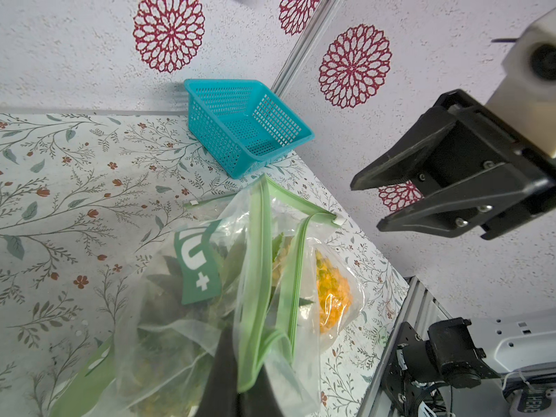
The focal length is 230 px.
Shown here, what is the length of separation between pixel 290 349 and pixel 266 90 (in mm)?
801

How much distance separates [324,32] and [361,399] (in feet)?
2.93

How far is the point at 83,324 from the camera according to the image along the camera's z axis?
0.838 feet

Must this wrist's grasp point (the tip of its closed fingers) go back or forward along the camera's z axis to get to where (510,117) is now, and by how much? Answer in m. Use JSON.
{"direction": "forward", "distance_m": 0.088}

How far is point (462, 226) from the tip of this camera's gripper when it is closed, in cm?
18.3

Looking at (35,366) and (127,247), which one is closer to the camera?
(35,366)

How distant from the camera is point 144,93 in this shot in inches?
20.57

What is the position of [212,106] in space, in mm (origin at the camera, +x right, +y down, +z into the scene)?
(-191, -273, 643)

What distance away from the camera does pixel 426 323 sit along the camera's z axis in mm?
677

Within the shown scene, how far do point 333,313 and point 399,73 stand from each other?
0.64 meters

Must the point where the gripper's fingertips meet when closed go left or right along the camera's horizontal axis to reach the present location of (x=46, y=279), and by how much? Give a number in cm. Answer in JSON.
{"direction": "left", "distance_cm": 27.9}

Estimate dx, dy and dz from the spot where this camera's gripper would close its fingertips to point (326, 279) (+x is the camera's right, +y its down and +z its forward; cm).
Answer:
(8.7, 5.5, 29.0)

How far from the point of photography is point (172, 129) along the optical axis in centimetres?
53.8

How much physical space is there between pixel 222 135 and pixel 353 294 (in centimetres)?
39.5

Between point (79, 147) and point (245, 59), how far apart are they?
0.49 m

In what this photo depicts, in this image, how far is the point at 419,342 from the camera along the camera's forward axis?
52.3 cm

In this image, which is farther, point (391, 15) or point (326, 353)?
point (391, 15)

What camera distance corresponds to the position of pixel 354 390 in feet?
1.43

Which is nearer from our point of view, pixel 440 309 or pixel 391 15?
pixel 391 15

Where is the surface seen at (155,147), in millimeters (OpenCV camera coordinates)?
(-272, -126, 476)

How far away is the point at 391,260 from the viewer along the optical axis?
2.720 feet

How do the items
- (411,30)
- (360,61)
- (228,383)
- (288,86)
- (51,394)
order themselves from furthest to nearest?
(288,86), (360,61), (411,30), (51,394), (228,383)

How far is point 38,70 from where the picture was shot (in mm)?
352

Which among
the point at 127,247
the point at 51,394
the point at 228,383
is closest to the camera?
the point at 228,383

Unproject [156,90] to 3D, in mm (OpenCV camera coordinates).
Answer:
(-303, -276, 538)

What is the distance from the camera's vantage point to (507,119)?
0.604ft

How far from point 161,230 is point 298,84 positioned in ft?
2.33
